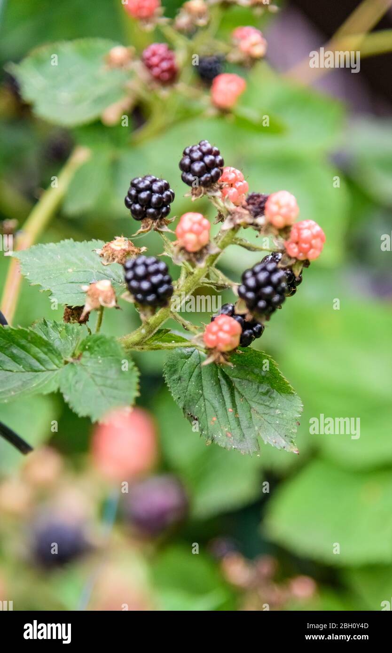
What would you say the width of the serrated green leaf near (234,400) is? Answer in a sentence.
Answer: Side to side, the width of the serrated green leaf near (234,400) is about 1.5 in.
will need to grip the black ripe blackberry near (263,288), how wide is it
Answer in a sentence.
Answer: From the image, the width of the black ripe blackberry near (263,288) is estimated at 0.7 in.
